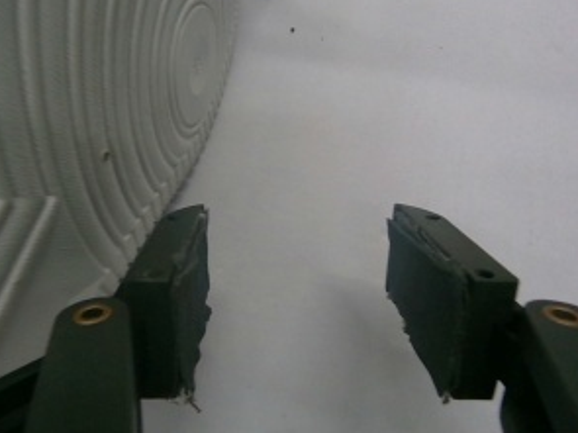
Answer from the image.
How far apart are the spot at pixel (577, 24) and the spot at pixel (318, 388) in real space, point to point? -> I'd say 18.2 cm.
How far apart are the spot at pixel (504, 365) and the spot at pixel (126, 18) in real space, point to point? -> I'd say 9.6 cm.
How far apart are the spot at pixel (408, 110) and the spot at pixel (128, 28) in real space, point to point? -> I'd say 10.7 cm.
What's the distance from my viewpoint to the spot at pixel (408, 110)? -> It's about 16.1 cm away.
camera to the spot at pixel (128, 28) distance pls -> Looks like 8.8 cm.
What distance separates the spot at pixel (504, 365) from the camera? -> Looks like 7.1 cm.
